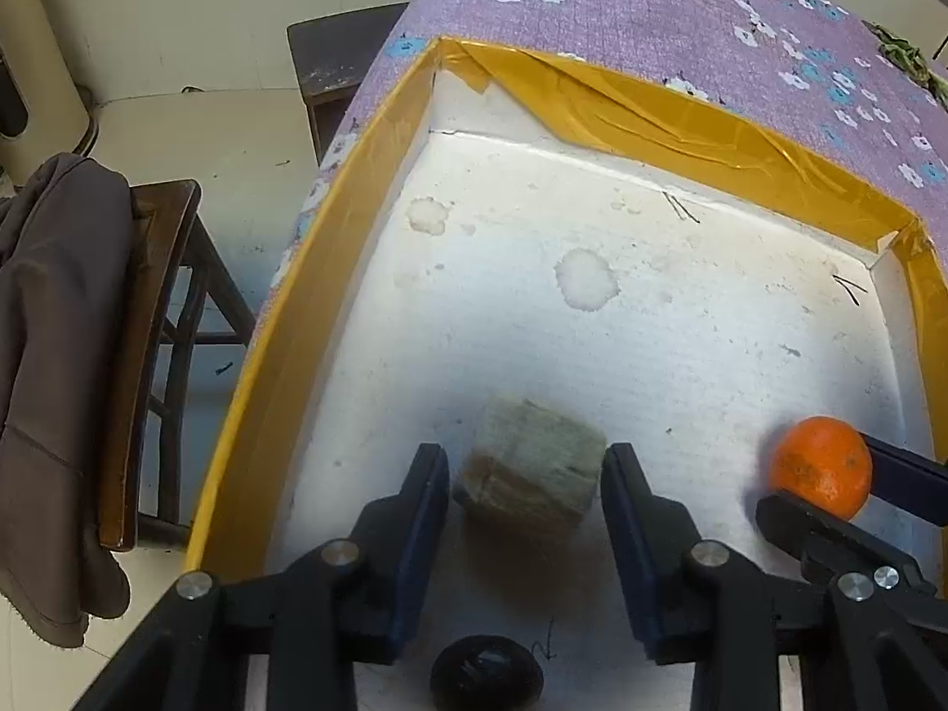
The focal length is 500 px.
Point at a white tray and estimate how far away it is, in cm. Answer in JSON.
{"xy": [693, 271], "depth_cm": 17.8}
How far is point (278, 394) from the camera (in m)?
0.099
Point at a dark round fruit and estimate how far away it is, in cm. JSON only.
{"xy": [485, 683], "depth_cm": 8.8}
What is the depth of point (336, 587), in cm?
6.9
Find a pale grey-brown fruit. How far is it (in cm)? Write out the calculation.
Position in the image: (530, 471)
Edges: (473, 445), (595, 495)
Size in pixels = sqrt((595 - 473)^2 + (495 - 445)^2) = 132 px
Real size ≈ 2.8 cm
Depth = focal length * real size / size in pixels = 500 * 2.8 / 132 = 10.6 cm
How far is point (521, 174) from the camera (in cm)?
18.2
